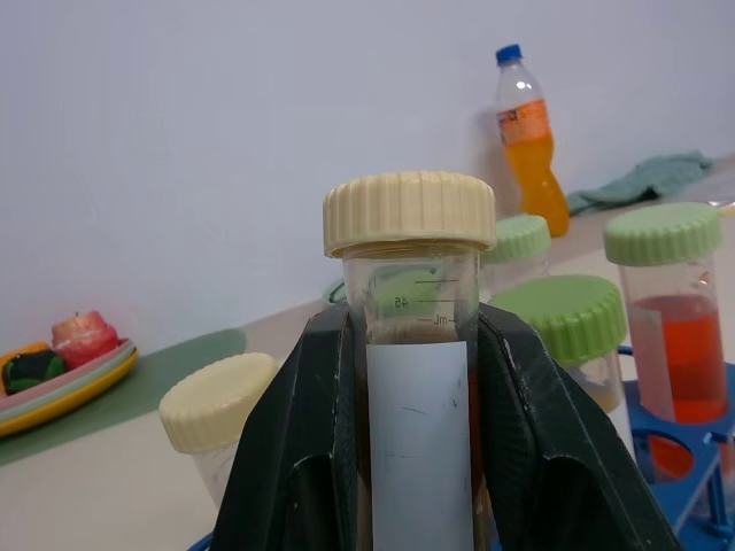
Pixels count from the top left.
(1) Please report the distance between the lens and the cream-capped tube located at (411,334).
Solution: 7.9 cm
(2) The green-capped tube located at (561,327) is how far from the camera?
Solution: 10.8 cm
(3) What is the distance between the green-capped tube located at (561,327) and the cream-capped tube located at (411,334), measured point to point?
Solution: 4.8 cm
